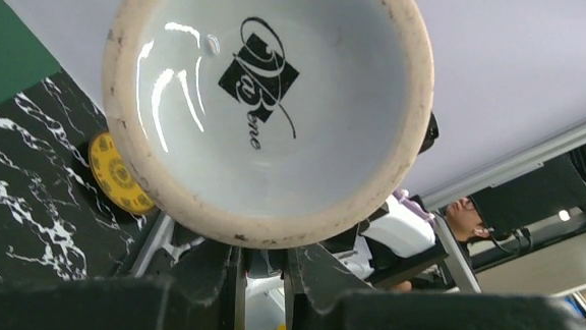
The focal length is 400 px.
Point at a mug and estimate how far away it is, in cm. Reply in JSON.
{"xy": [268, 68], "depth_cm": 8.6}
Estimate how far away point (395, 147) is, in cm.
8.1
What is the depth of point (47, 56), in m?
0.611
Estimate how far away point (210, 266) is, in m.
0.089
